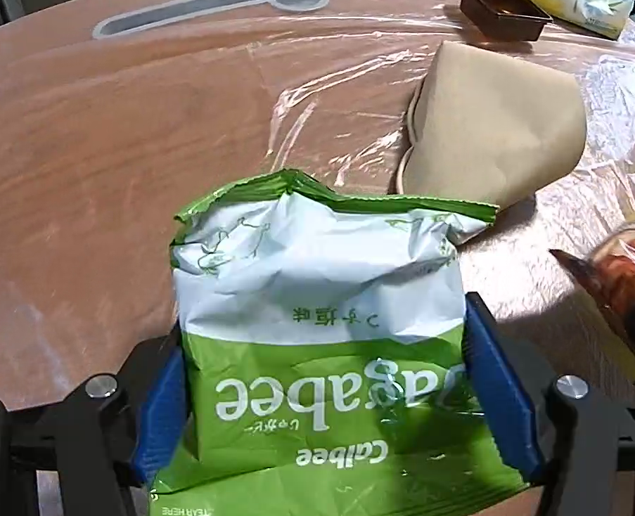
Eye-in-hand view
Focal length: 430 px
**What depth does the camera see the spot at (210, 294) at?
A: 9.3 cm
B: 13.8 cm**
A

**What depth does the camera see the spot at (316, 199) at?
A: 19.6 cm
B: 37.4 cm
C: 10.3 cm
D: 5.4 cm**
C

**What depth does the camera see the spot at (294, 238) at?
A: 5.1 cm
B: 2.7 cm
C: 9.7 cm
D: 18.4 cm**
C

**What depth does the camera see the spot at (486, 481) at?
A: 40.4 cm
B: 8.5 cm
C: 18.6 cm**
B

